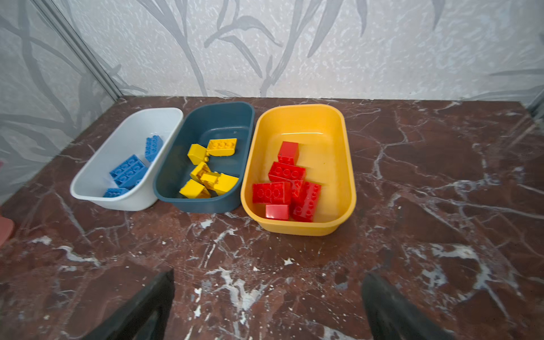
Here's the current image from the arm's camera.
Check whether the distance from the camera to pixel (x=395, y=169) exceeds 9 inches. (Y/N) Y.
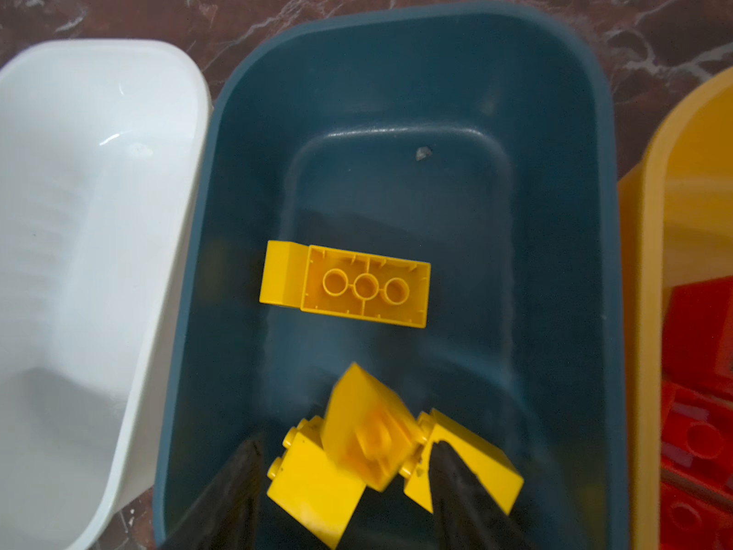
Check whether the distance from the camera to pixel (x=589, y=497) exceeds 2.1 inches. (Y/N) Y.
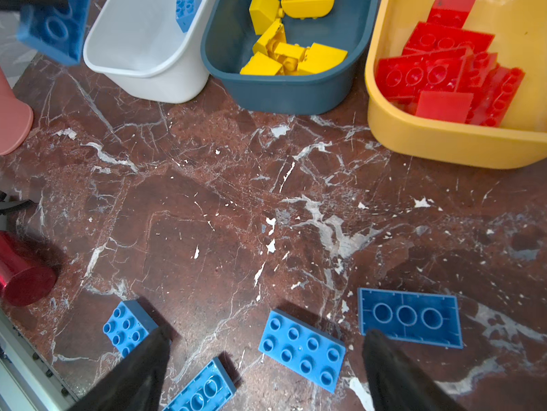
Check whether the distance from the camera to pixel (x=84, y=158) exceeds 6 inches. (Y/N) Y.
